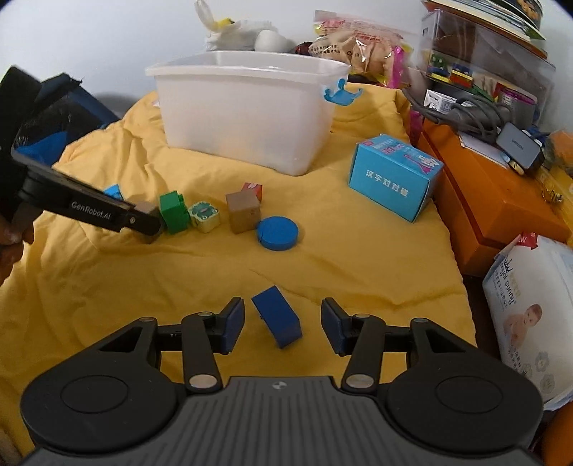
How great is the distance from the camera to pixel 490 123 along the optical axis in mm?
253

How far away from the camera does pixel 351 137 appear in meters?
0.41

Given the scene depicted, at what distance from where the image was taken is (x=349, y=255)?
241mm

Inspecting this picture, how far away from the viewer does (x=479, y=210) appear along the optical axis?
0.22m

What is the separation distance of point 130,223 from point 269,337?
0.472ft

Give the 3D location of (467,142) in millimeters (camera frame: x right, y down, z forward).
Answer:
(237, -128, 267)

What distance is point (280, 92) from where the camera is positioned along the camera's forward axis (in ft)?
0.85

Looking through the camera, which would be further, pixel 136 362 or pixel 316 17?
pixel 316 17

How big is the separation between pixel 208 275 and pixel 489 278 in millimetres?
282

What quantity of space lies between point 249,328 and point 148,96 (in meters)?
0.58

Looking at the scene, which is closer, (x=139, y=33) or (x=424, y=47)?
(x=424, y=47)

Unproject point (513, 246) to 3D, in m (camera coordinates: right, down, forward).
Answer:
(0.224, 0.005, 0.189)

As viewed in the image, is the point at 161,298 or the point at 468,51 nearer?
the point at 161,298

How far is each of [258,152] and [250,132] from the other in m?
0.03

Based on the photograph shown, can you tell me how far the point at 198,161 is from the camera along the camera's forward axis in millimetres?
344

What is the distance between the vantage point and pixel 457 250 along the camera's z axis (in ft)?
0.84

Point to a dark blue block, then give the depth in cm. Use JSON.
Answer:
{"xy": [275, 317], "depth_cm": 16.3}

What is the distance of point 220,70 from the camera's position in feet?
0.82
